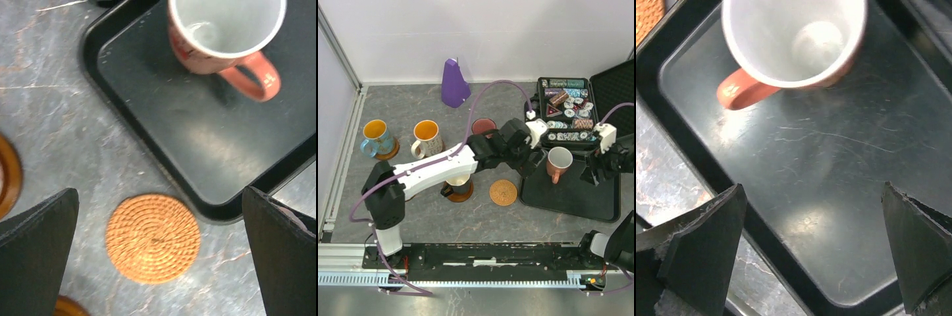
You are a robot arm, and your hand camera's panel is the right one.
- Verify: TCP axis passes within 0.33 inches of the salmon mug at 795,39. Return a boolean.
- False
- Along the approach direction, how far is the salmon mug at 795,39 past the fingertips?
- 7 inches.
